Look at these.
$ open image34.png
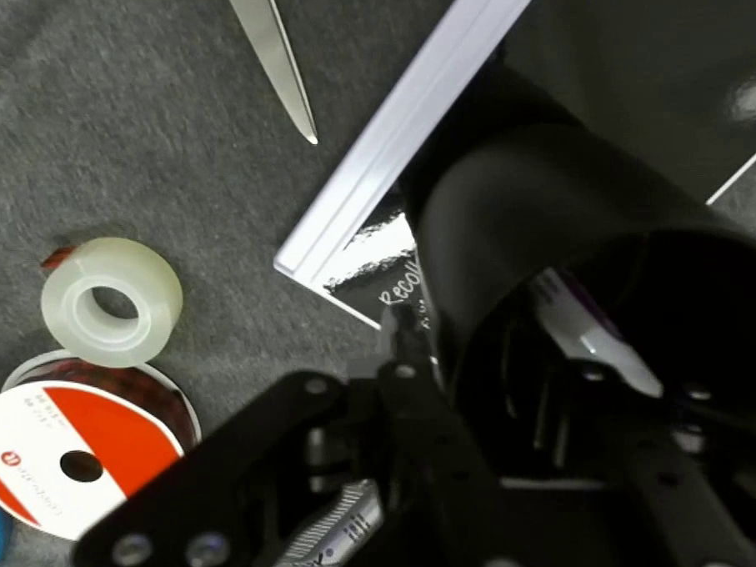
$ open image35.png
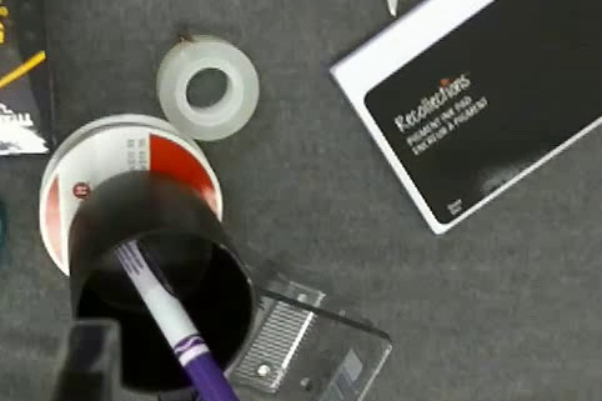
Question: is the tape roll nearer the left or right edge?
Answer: left

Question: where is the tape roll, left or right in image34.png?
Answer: left

